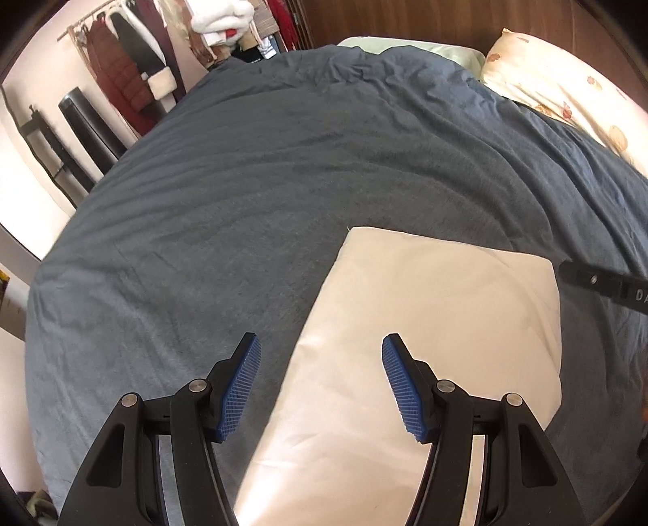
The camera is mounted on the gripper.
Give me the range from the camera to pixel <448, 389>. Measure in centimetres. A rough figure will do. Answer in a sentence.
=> That's 7 cm.
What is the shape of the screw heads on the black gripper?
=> Round
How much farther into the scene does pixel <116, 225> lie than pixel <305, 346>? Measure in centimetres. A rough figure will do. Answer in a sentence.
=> Pixel <116, 225> is farther by 21 cm.
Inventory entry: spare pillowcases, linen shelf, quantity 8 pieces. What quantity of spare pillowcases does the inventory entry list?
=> The entry lists 8 pieces.
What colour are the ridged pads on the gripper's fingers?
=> The ridged pads are blue.
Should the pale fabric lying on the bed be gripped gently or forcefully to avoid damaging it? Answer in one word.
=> Gently
